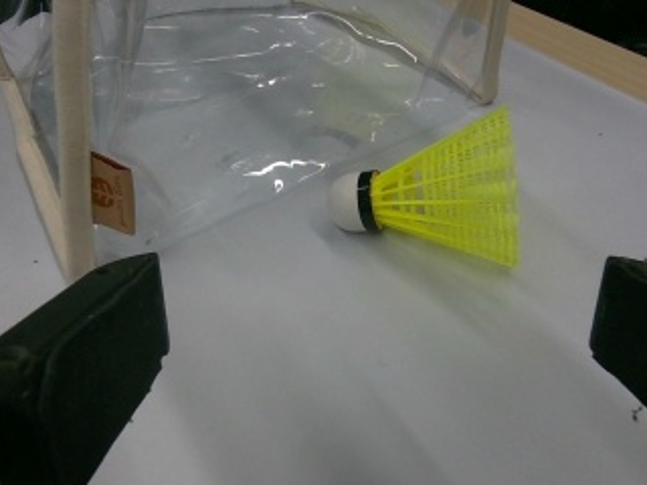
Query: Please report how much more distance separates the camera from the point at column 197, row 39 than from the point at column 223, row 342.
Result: Something like 16.3 cm.
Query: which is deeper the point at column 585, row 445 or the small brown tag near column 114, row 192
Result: The small brown tag near column 114, row 192, by depth.
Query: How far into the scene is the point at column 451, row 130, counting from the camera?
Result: 24.8 cm or so.
